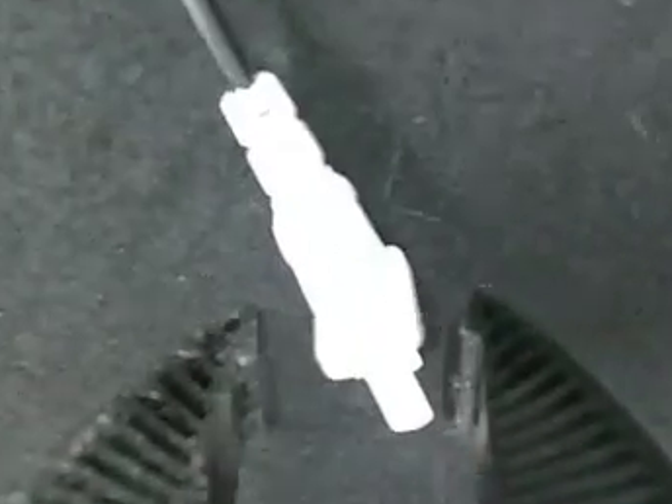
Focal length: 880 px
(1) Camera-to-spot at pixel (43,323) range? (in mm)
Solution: 142 mm
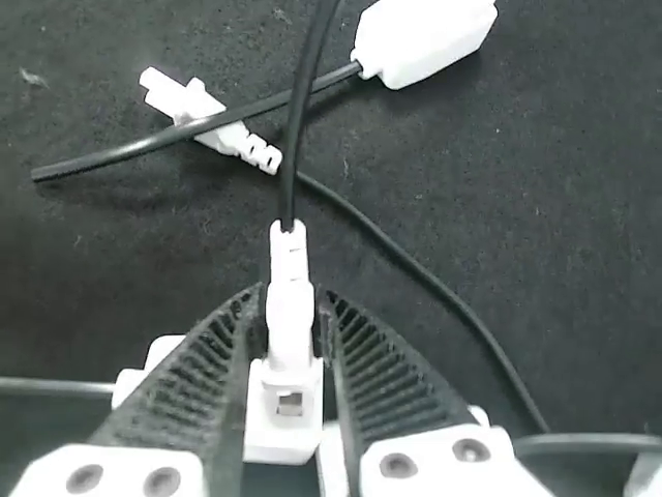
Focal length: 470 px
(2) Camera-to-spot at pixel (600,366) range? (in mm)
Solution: 160 mm
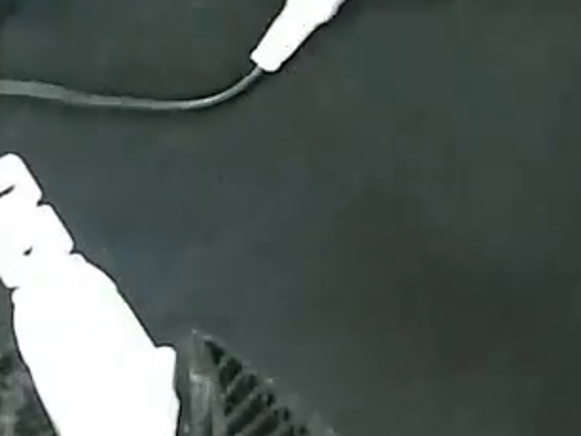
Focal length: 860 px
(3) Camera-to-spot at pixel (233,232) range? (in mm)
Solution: 243 mm
